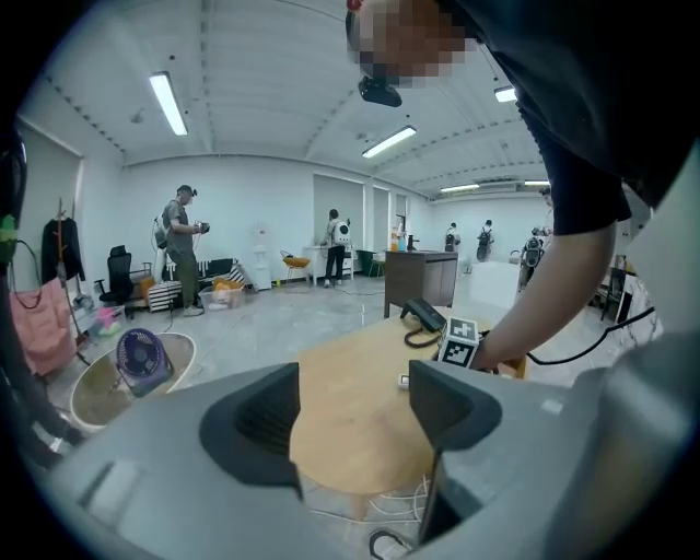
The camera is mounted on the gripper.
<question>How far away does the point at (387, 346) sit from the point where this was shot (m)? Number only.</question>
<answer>0.58</answer>
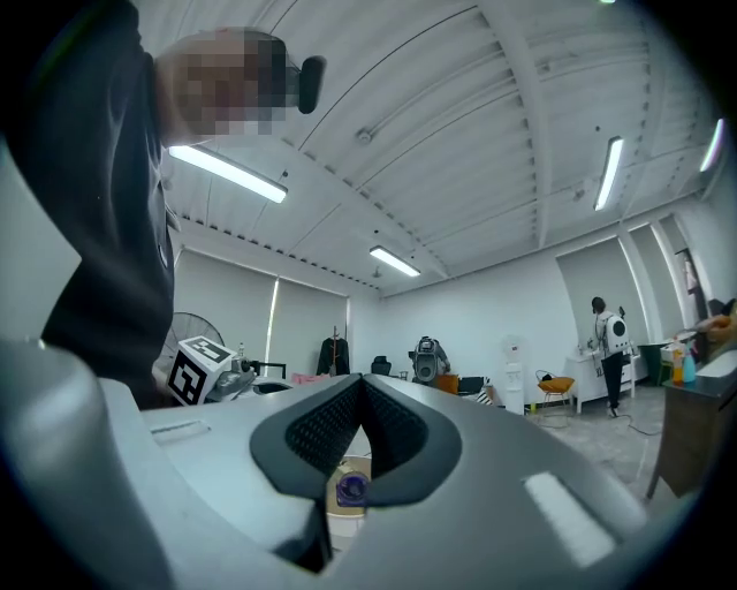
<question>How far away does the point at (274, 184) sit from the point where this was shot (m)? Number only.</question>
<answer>1.27</answer>
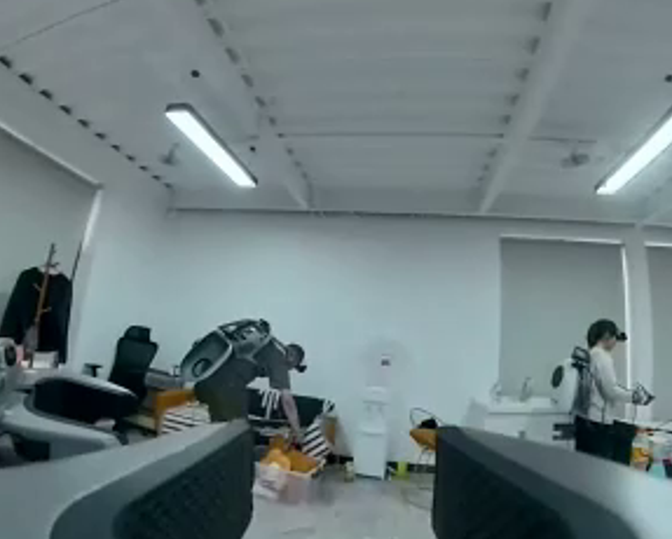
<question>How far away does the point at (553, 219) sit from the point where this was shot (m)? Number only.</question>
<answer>3.26</answer>
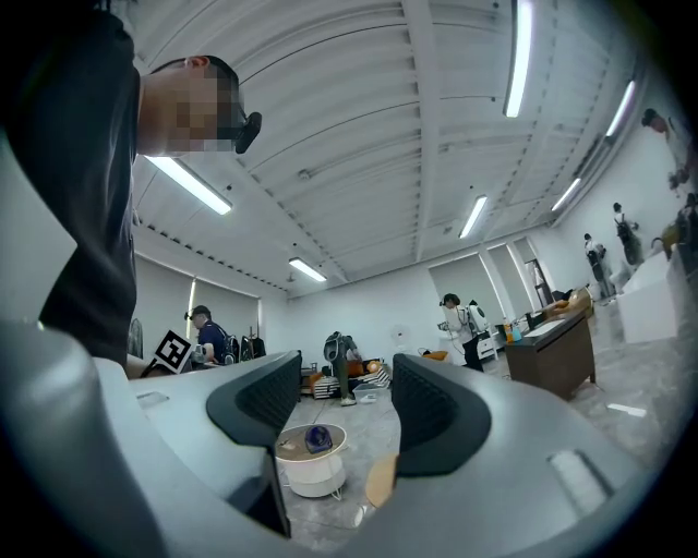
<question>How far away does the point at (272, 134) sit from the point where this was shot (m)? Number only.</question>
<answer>1.13</answer>
